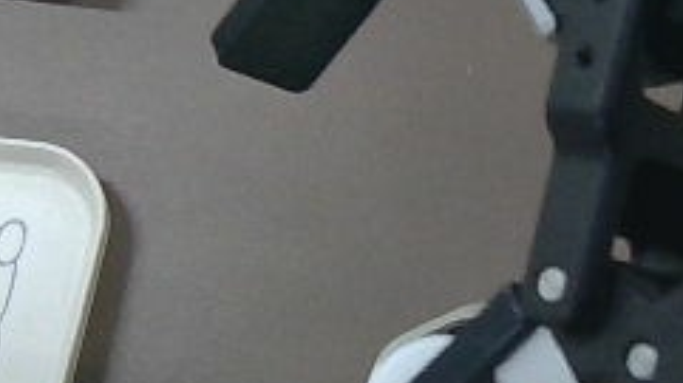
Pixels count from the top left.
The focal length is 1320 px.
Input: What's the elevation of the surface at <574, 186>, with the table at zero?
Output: 29.8 cm
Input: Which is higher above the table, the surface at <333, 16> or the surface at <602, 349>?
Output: The surface at <602, 349>
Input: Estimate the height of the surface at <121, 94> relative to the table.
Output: 0.0 cm
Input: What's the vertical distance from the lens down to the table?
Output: 46.8 cm
